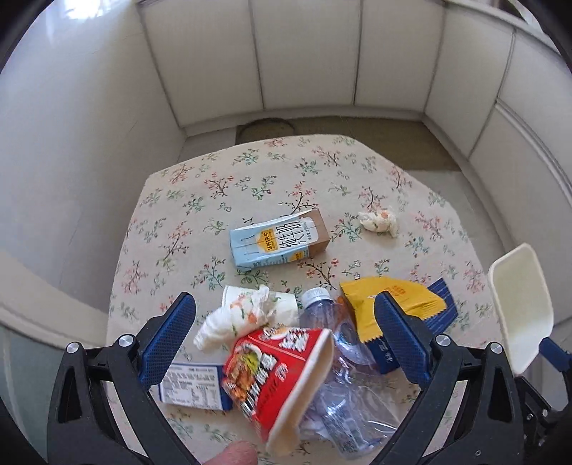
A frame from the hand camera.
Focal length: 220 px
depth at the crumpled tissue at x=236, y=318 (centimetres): 18.6
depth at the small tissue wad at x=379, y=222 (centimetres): 28.6
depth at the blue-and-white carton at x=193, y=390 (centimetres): 18.9
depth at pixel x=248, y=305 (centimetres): 19.7
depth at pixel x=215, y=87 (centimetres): 71.3
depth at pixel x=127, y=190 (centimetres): 51.0
